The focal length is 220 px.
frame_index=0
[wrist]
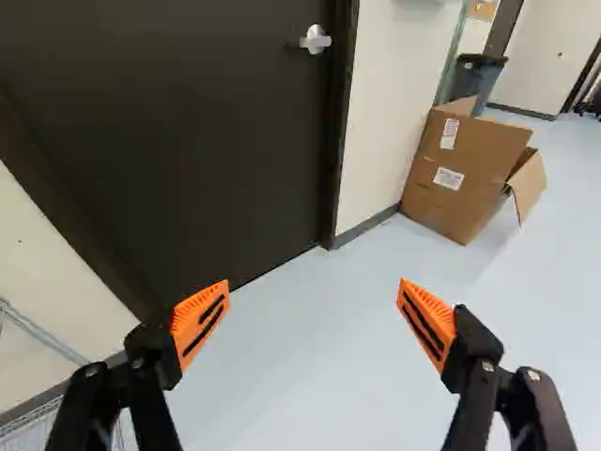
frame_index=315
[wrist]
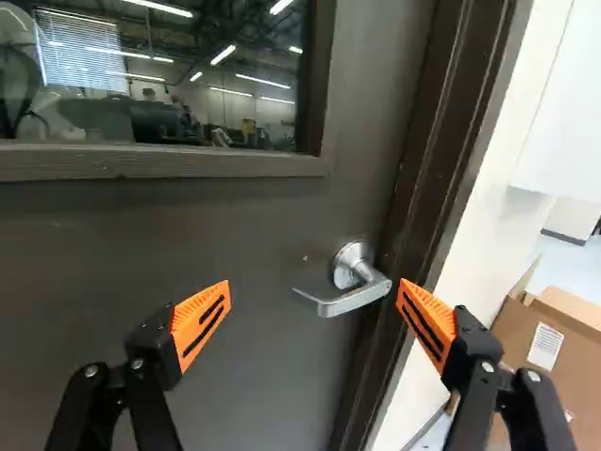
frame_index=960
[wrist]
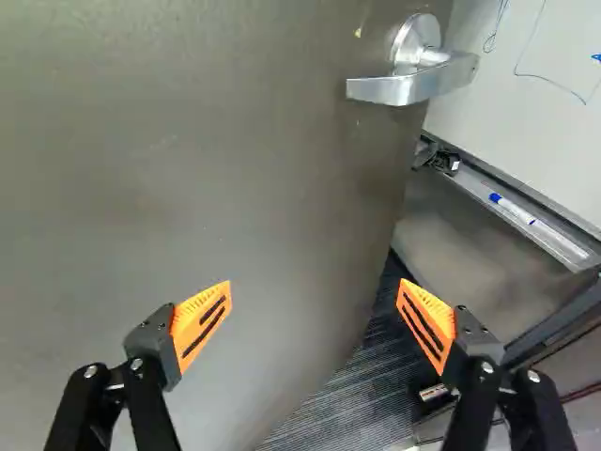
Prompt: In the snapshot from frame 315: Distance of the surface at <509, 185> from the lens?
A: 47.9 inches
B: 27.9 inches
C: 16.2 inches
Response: C

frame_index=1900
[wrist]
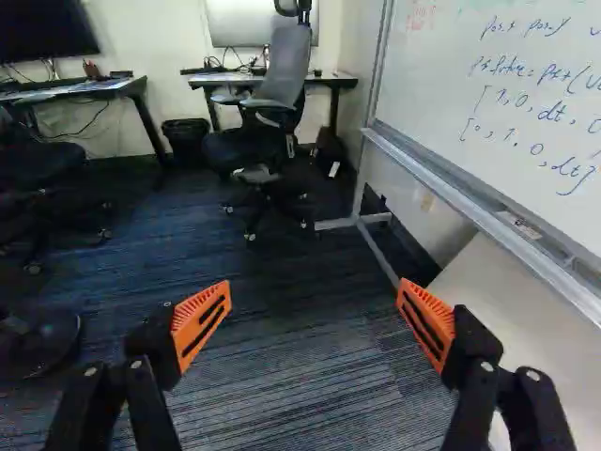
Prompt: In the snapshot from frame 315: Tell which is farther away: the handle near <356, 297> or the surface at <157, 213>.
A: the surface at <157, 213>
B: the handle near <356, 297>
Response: B

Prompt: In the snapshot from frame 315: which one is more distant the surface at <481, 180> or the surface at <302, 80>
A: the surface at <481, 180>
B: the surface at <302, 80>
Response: A

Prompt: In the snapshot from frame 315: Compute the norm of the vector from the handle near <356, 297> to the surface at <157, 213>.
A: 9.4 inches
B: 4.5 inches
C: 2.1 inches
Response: A

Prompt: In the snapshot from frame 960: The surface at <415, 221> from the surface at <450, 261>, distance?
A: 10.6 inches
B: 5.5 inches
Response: A

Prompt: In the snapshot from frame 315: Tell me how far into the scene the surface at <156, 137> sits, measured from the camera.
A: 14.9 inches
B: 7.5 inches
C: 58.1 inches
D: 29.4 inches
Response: B

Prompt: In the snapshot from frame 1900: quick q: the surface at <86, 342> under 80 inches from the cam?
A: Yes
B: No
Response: A

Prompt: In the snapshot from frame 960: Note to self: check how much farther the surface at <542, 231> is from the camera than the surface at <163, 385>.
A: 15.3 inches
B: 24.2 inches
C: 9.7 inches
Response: A

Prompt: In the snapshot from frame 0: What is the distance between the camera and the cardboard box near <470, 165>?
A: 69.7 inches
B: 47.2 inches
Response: B

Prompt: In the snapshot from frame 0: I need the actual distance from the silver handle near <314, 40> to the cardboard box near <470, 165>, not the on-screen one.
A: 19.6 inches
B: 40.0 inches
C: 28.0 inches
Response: B

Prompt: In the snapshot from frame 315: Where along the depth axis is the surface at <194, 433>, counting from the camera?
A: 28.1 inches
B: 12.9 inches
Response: B

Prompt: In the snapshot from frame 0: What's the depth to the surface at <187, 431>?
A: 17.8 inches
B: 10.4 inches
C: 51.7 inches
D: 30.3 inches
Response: D

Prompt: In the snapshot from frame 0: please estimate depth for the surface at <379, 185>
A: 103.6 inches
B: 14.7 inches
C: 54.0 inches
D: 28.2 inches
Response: C

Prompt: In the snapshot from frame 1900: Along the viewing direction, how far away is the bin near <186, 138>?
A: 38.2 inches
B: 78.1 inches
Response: B

